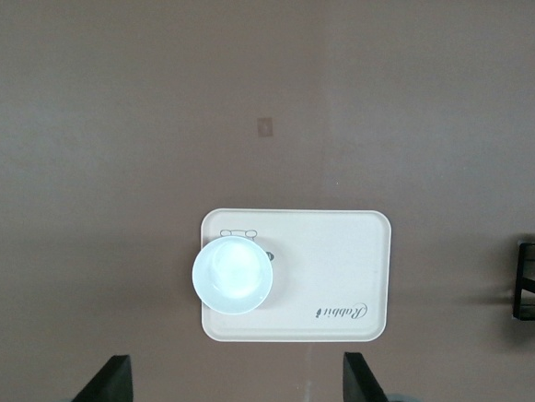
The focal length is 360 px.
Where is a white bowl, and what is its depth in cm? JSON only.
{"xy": [233, 271], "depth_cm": 56.9}
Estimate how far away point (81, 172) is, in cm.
56.4
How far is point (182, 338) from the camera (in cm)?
59.8
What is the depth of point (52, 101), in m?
0.551
